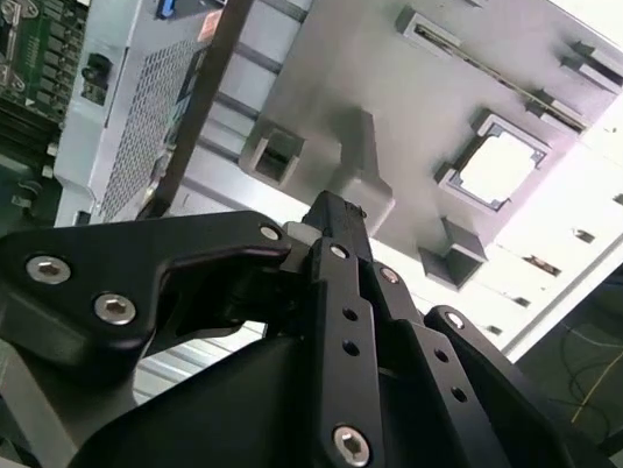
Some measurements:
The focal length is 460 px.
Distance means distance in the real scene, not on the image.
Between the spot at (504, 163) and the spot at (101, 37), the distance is 0.28m.
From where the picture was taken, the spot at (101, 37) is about 0.17m away.
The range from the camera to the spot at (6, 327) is 0.07m.
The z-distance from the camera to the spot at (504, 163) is 0.34m.
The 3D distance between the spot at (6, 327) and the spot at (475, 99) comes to 0.33m.
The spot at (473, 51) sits 0.32m from the camera.
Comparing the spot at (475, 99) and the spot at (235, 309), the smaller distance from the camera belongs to the spot at (235, 309).
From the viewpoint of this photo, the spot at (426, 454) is 0.07m away.
